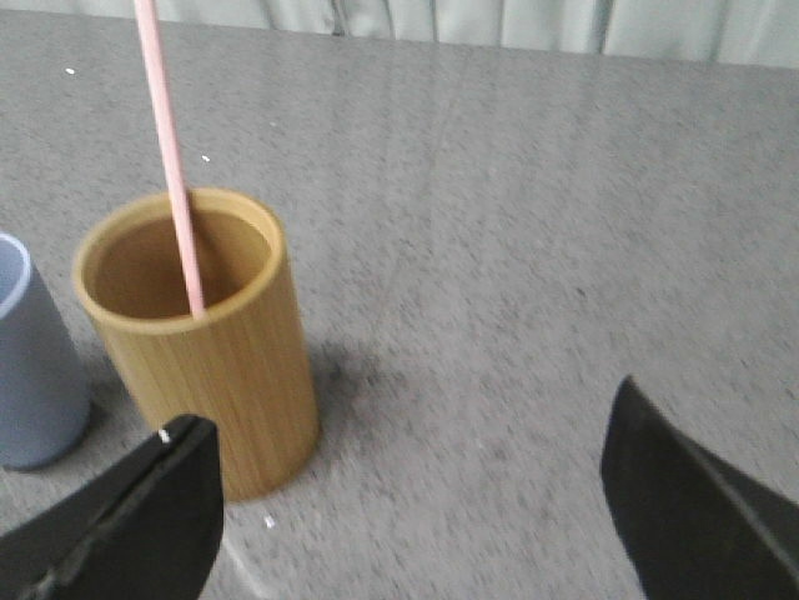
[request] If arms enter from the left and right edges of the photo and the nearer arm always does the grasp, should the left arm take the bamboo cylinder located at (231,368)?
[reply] Yes.
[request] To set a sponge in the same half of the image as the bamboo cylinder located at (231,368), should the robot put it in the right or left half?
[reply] Left.
